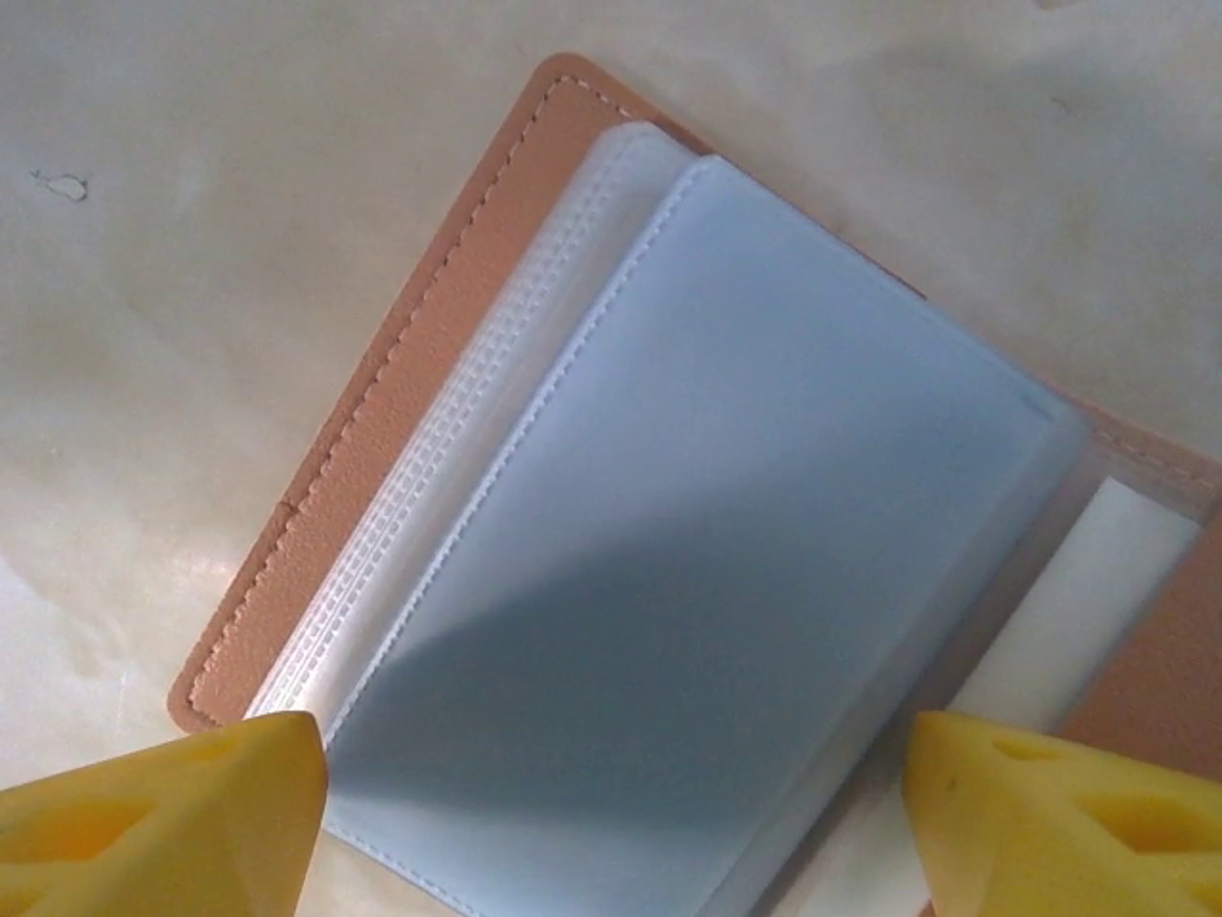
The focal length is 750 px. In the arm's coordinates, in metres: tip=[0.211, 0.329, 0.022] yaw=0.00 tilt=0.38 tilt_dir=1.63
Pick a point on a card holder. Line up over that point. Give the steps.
Card holder: at (707, 537)
Where the gripper would land: (616, 750)
Offset right in the image ≈ 0.011 m
Offset up in the image ≈ 0.026 m
Image right, in the arm's axes = (cos(yaw), sin(yaw)) = (cos(0.00), sin(0.00)) = (1.000, 0.000)
Image up, in the arm's axes = (-sin(yaw), cos(yaw)) = (0.000, 1.000)
Move = offset right × image right + offset up × image up = 0.011 × (1.000, 0.000) + 0.026 × (0.000, 1.000) = (0.011, 0.026) m
Goal = tip + move = (0.211, 0.329) + (0.011, 0.026) = (0.222, 0.355) m
Distance to move = √(0.011² + 0.026²) = 0.028 m
Already lined up (within 0.02 m)? 0.028 ≥ 0.02, so no
